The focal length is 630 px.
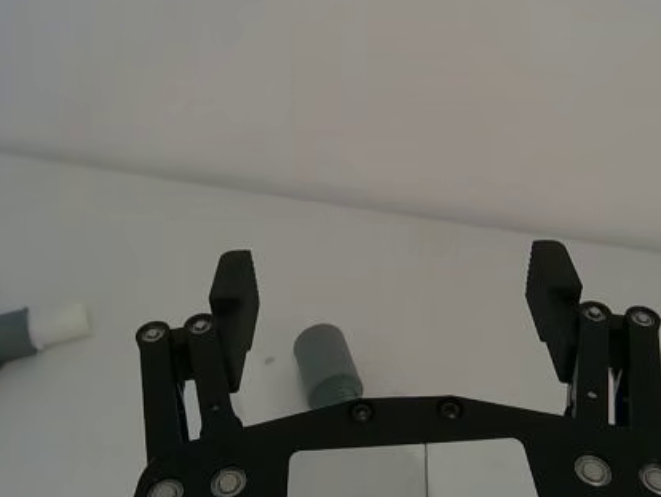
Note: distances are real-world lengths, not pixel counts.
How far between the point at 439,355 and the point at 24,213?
30.2cm

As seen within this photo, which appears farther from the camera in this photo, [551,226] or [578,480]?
[551,226]

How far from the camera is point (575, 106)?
0.383 metres

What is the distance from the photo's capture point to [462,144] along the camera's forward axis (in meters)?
0.420

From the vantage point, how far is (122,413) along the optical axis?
1.049 ft

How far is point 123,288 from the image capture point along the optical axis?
0.388 meters

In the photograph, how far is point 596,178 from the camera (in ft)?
1.336

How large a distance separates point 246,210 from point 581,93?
24.0 cm

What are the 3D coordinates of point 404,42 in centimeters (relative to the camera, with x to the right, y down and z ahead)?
(4.7, -13.1, 38.9)

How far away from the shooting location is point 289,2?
0.394 metres

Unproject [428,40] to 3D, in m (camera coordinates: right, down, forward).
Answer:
(0.062, -0.131, 0.384)

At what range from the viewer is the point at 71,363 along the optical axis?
34.3 cm

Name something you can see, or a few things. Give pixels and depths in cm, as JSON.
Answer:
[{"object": "sleeve", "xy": [323, 366], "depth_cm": 28.6}]

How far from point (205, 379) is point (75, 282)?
0.927 ft

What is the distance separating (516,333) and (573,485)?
0.868 feet

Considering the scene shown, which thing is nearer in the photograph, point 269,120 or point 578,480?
point 578,480

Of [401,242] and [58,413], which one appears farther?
[401,242]

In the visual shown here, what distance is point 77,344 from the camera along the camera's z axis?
1.159ft
